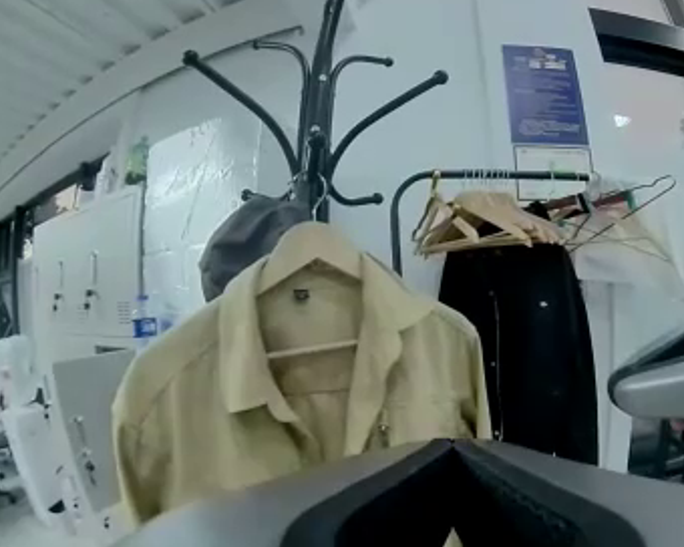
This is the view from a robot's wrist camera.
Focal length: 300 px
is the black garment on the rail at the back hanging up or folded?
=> hanging up
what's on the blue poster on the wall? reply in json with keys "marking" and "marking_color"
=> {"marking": "lines of text", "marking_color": "white"}
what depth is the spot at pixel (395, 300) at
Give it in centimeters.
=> 36.2 centimeters
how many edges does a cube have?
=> 12
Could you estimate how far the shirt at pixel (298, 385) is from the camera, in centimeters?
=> 37.5 centimeters
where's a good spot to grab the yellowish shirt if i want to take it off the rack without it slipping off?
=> by the hanger, near its hook
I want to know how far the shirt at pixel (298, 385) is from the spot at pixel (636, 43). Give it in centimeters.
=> 219.7 centimeters
